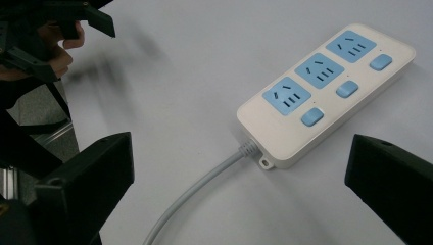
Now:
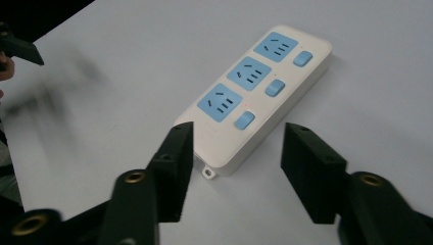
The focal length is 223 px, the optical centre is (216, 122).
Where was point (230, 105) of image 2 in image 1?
[297, 100]
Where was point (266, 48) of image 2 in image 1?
[339, 46]
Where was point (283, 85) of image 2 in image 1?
[356, 87]
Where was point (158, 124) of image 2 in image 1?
[215, 108]
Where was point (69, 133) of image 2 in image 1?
[127, 104]
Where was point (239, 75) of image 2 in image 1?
[308, 71]
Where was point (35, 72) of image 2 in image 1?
[96, 43]
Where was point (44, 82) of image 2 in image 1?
[104, 52]
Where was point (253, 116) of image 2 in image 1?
[322, 115]
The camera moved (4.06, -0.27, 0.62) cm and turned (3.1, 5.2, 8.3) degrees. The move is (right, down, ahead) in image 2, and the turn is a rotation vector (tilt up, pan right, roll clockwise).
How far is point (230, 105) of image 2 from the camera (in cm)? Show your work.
In image 1: (297, 100)
Lens distortion: small
With the camera's turn undone = (297, 100) rotated by (-3.1, -5.2, -8.3) degrees = (271, 103)
Shift in x = 271 - 230 = 41 px
Pixels from centre = 271 - 216 = 55 px
Depth = (focal length * move right - pixels from centre * move ahead) / shift = (223 * 4.06 - 55 * 0.62) / 41 = (905.38 - 34.1) / 41 = 871.28 / 41 = 21.3 cm
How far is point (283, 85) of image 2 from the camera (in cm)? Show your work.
In image 1: (356, 87)
Lens distortion: small
With the camera's turn undone = (356, 87) rotated by (-3.1, -5.2, -8.3) degrees = (323, 83)
Shift in x = 323 - 283 = 40 px
Pixels from centre = 323 - 216 = 107 px
Depth = (focal length * move right - pixels from centre * move ahead) / shift = (223 * 4.06 - 107 * 0.62) / 40 = (905.38 - 66.34) / 40 = 839.04 / 40 = 21.0 cm
